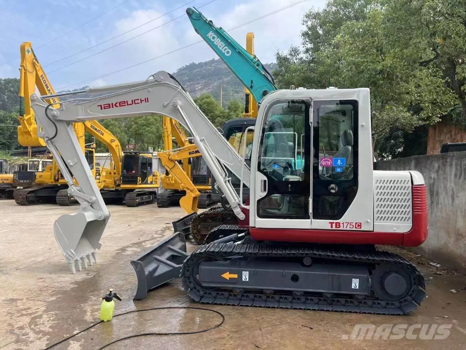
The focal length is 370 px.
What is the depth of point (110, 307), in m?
4.160
